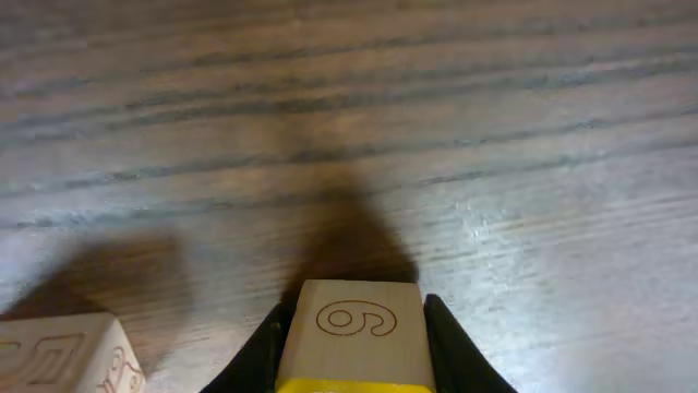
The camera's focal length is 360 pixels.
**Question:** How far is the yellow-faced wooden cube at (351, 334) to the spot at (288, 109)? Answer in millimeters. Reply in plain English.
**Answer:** Straight-line distance, the yellow-faced wooden cube at (351, 334) to the spot at (288, 109): 50 millimetres.

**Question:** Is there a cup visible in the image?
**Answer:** No, there is no cup.

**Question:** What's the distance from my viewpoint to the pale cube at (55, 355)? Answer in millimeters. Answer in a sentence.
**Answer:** The camera sees the pale cube at (55, 355) at a depth of 80 millimetres.

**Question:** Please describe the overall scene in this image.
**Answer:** A dark gripper is positioned around a pale block with a curved symbol outlined on its top and a yellow area on its near side. Another pale block with outlined markings is partly visible at the lower left. Both are set against a brown wood-grain surface with dark streaks and a shiny area on the right.

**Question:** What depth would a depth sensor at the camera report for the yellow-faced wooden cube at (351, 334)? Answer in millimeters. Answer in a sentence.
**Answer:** From the lens, the yellow-faced wooden cube at (351, 334) is about 76 millimetres away.

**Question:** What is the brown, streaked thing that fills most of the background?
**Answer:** A wood-grain surface

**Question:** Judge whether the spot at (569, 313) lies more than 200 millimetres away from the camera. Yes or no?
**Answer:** no

